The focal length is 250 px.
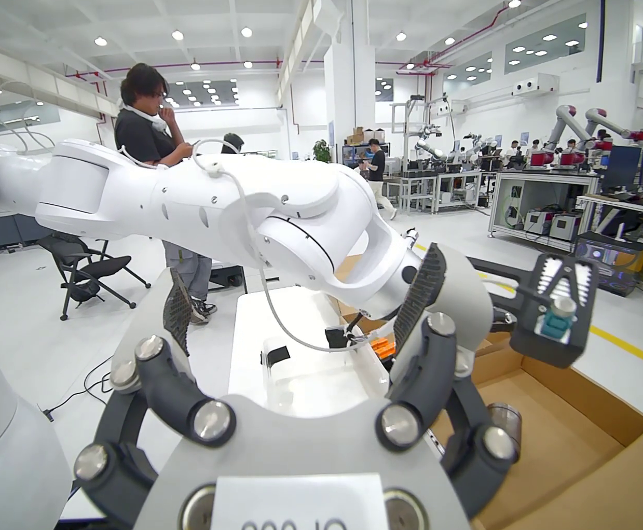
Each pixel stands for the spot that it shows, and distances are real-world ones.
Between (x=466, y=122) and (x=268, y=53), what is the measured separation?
540.9cm

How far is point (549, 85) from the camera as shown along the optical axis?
5160 mm

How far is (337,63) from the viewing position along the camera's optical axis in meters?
4.747

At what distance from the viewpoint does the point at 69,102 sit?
4.994 m

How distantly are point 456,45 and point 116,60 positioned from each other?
8.140 m

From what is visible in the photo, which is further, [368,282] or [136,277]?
[136,277]

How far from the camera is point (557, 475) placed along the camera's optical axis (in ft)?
1.074

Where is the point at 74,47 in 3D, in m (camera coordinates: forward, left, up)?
(4.237, 5.043, 4.438)

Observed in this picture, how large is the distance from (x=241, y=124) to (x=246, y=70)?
1.320 metres

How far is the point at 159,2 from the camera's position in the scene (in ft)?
11.379

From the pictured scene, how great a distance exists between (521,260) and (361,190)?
330.8 cm

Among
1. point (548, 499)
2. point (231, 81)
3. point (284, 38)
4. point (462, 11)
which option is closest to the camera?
point (548, 499)

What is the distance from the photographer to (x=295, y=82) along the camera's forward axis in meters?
6.014

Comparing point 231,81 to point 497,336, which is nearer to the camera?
point 497,336

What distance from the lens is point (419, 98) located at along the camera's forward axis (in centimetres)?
495.5

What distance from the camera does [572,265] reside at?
0.158 m

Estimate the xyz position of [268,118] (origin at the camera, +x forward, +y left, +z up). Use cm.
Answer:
(621.1, 139.9, 379.0)
